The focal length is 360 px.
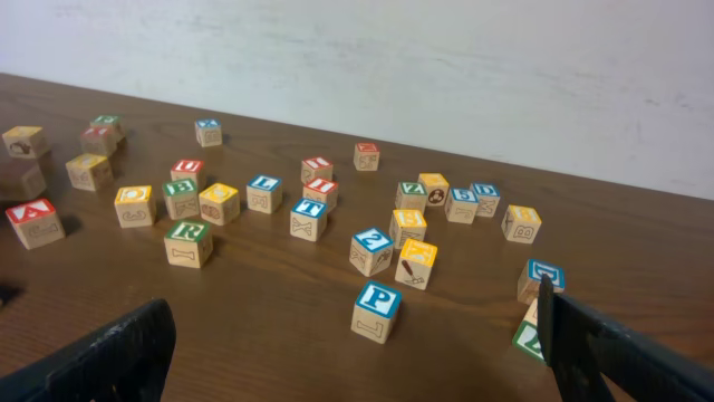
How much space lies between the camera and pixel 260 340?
27.4 centimetres

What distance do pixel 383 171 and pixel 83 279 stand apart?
1.206 feet

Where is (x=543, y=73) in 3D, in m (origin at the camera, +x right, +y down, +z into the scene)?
(0.277, -0.184, 0.523)

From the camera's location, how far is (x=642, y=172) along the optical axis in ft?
1.861

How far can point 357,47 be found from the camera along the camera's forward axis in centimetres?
55.7

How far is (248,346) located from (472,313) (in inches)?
7.46

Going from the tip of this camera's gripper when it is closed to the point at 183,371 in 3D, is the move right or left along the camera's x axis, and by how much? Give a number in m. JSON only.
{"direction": "left", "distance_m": 0.117}

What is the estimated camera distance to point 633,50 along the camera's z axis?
48.9 centimetres

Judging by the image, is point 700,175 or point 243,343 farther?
point 700,175

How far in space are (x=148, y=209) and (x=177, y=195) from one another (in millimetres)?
30

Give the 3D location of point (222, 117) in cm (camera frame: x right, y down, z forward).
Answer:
(-23.1, -14.4, 63.6)

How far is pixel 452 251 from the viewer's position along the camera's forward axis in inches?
15.24

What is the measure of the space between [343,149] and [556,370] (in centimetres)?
50.5

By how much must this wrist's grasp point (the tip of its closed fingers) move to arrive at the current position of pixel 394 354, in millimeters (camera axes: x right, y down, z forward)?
(31, 83, 180)

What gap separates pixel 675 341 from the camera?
0.316 metres

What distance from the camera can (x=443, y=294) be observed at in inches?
13.12

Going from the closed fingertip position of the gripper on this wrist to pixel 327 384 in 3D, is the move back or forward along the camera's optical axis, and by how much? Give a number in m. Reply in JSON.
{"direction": "forward", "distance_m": 0.155}

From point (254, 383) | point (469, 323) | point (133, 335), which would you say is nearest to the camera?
point (133, 335)

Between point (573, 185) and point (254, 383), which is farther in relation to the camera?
point (573, 185)

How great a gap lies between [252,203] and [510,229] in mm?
294

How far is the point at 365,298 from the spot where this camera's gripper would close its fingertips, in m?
0.188

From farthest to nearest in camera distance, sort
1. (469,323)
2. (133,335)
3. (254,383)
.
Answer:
(469,323)
(254,383)
(133,335)

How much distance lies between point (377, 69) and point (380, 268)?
0.349 metres

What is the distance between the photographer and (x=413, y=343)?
28.5 centimetres

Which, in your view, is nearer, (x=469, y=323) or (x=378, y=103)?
(x=469, y=323)

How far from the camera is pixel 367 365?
0.265 m

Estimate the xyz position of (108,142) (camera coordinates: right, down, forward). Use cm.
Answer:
(-32.6, -7.6, 47.8)
